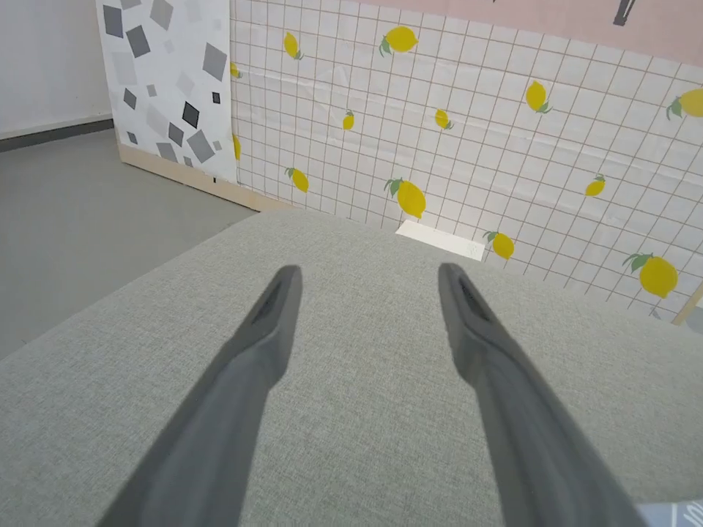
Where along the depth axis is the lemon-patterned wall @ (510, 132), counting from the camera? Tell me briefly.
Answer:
About 774 millimetres.
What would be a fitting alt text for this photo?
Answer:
An open grey gripper over a speckled grey surface, facing a white grid-patterned backdrop with yellow lemons.
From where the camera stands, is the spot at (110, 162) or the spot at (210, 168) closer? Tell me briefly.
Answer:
Going with the spot at (210, 168).
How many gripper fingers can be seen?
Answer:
There are two gripper fingers.
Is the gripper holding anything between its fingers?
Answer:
No, it's empty.
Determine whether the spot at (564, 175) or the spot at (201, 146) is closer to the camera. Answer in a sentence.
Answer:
The spot at (564, 175) is the nearer one.
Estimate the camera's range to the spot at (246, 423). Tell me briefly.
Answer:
Looks like 72 millimetres.
